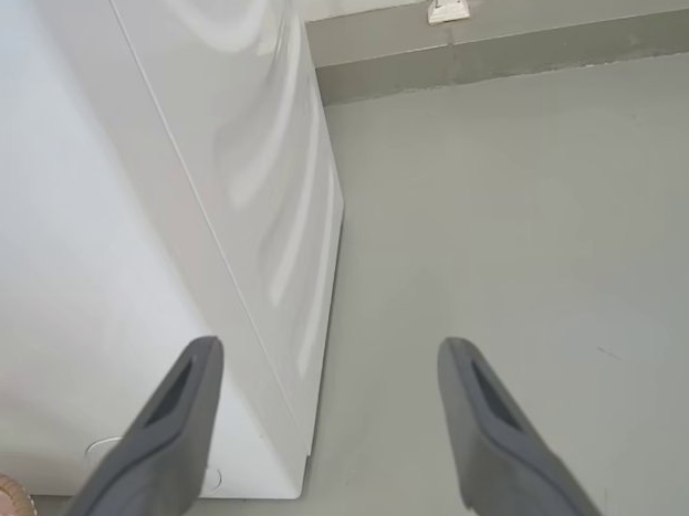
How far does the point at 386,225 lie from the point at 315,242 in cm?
18.1

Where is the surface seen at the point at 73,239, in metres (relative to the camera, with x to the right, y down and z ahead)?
(-0.126, -0.008, 0.244)

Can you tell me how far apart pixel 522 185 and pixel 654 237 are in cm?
16.9

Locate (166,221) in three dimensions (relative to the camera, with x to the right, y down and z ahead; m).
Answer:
(-0.084, -0.017, 0.250)

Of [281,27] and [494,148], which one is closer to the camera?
[281,27]

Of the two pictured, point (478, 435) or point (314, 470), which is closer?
point (478, 435)

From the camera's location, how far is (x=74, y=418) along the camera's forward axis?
0.36m

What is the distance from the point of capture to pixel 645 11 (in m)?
0.85

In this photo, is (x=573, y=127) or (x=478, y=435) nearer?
(x=478, y=435)

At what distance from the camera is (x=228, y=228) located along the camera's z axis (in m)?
0.32

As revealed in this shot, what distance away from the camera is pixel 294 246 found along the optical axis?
17.91 inches

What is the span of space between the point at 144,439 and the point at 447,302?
523 millimetres

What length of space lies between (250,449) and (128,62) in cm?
25.9

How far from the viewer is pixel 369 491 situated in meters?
0.44

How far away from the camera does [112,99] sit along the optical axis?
0.701 feet

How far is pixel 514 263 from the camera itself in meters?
0.60

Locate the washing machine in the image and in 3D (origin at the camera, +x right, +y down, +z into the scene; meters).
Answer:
[81, 200], at (-0.114, -0.025, 0.228)

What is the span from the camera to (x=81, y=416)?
1.166 feet
